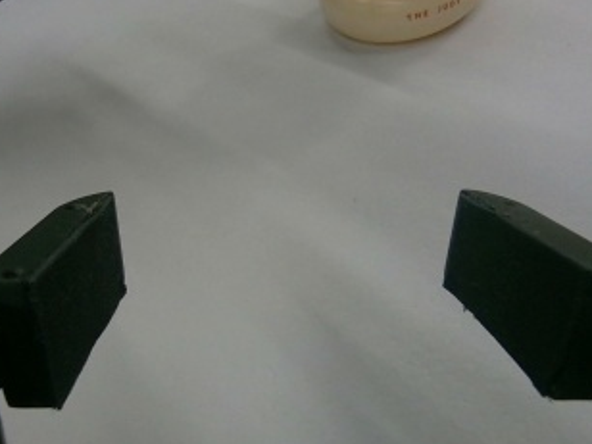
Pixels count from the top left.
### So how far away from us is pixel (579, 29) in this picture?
Around 24.7 cm.

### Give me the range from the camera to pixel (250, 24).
Around 32.0 cm.

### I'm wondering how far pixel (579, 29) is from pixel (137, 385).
Around 29.3 cm.

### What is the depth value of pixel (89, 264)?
Around 8.0 cm.

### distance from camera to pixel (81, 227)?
Around 7.8 cm.

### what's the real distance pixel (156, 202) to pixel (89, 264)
Around 15.1 cm.

